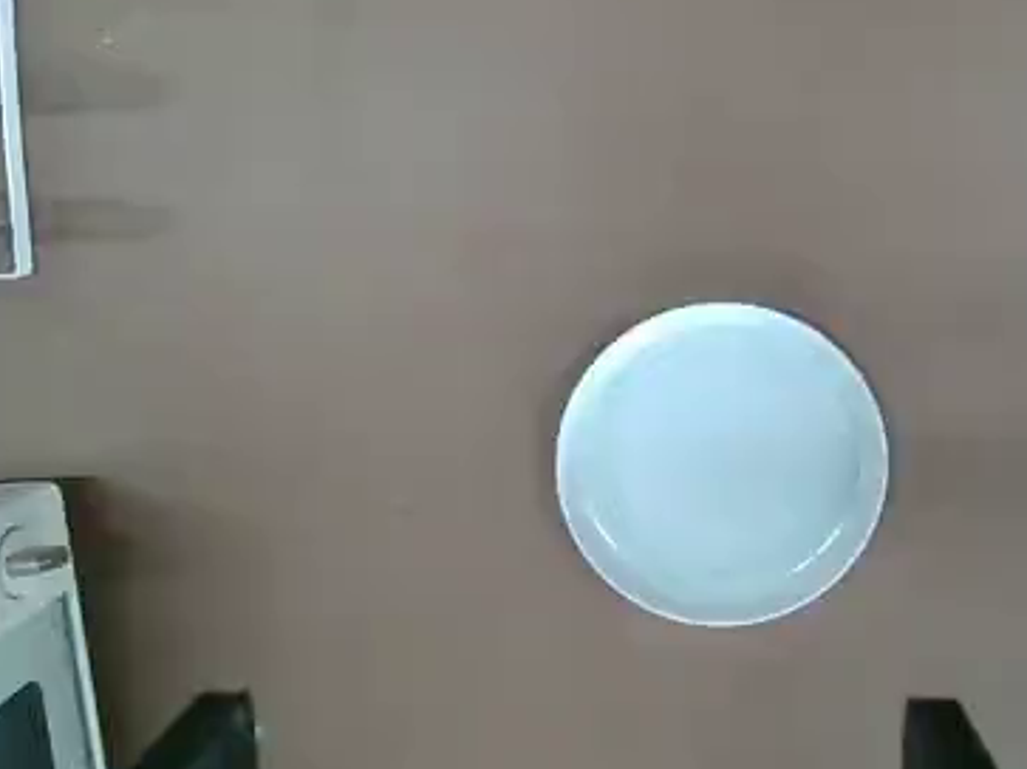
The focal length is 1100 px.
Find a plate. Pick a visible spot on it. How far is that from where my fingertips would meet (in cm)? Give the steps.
Where the fingertips would meet: at (586, 713), depth ≈ 15.6 cm
Plate: at (725, 453), depth ≈ 62.2 cm
Forward = object depth − fingertip depth = 62.2 − 15.6 = 46.6 cm
Right of the fingertips ≈ 5.4 cm
Down from the fingertips ≈ 0.4 cm
Total distance = √(forward² + right² + down²) = √(46.6² + 5.4² + 0.4²) = 46.9 cm
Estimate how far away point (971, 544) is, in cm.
63.4
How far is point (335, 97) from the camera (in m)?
0.61
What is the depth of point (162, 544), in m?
0.64
